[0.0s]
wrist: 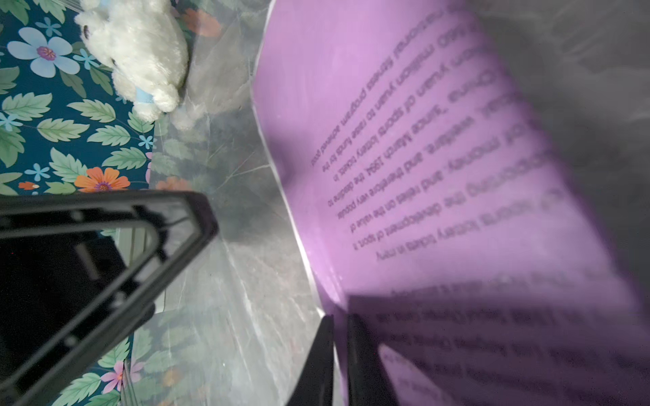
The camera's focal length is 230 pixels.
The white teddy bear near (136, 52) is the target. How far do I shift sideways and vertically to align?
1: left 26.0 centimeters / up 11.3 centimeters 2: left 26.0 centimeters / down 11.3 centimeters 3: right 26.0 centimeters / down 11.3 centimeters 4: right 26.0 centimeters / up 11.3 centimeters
1
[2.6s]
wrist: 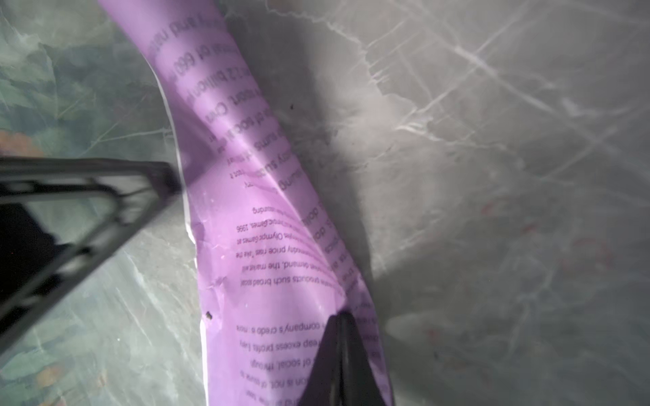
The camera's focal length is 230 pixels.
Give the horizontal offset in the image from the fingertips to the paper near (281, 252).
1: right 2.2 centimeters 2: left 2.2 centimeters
2
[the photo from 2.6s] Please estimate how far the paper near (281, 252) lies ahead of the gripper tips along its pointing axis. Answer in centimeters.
0.9 centimeters.
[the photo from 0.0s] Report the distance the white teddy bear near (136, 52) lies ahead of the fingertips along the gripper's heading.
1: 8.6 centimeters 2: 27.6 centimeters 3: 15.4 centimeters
2
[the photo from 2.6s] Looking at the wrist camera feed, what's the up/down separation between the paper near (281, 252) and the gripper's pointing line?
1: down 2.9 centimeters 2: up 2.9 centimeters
2
